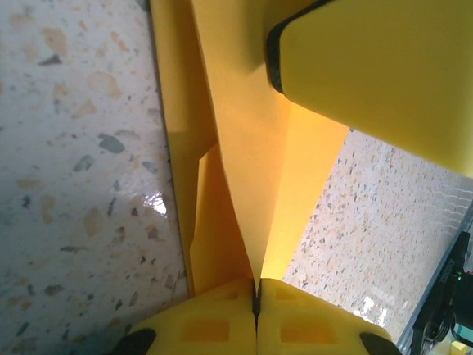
How far am I from the paper at (277,149), measured at the fingertips? (Unit: cm) Leave out the unit.
4.3

